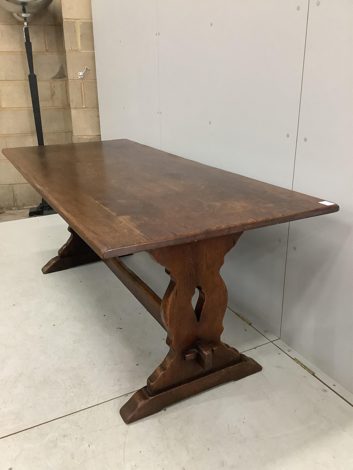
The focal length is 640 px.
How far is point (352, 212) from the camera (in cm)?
246.3
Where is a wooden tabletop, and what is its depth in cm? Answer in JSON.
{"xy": [150, 195], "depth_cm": 255.0}
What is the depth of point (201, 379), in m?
2.58
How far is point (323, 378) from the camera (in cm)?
266.7
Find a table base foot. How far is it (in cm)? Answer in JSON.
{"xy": [183, 390], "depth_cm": 253.6}
